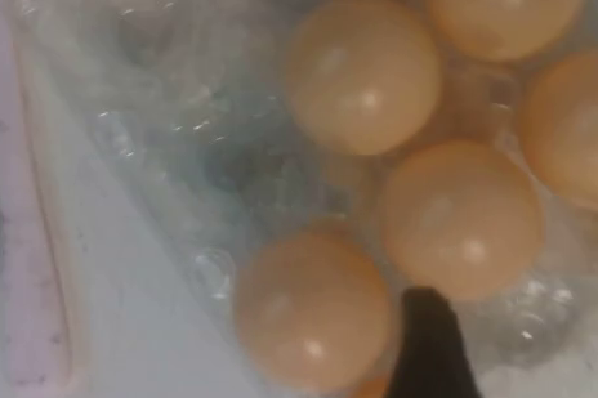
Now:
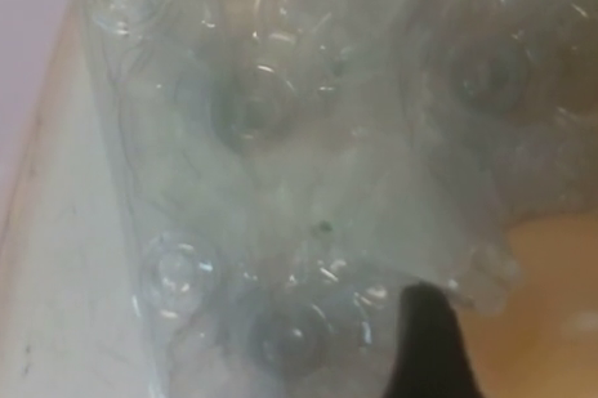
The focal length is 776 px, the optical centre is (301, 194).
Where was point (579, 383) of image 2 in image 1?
[344, 89]
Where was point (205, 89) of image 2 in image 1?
[111, 33]
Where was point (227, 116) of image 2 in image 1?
[130, 44]
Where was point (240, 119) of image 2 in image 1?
[138, 42]
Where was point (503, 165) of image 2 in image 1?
[297, 1]
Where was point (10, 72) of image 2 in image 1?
[0, 72]
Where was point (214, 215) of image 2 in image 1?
[148, 107]
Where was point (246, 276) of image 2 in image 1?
[182, 136]
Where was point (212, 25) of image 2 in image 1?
out of view
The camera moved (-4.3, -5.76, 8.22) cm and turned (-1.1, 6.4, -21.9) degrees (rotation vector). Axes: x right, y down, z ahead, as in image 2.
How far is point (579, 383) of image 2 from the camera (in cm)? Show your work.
Same point in image 1: (344, 89)
Lens distortion: small
With the camera's turn undone = (344, 89) rotated by (1.1, -6.4, 21.9) degrees = (298, 82)
Shift in y = 82 - 383 = -301 px
Pixels from centre = 82 - 194 = -112 px
Depth = (focal length * move down - pixels from centre * move ahead) / shift = (776 * (-5.76) - (-112) * 8.22) / (-301) = (-4469.76 - (-920.64)) / (-301) = -3549.12 / (-301) = 11.8 cm
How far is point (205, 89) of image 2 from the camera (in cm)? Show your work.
Same point in image 1: (111, 33)
Lens distortion: small
With the camera's turn undone = (111, 33) rotated by (1.1, -6.4, 21.9) degrees = (98, -65)
Shift in y = -65 - 89 = -154 px
Pixels from centre = -65 - 194 = -259 px
Depth = (focal length * move down - pixels from centre * move ahead) / shift = (776 * (-5.76) - (-259) * 8.22) / (-154) = (-4469.76 - (-2128.98)) / (-154) = -2340.78 / (-154) = 15.2 cm
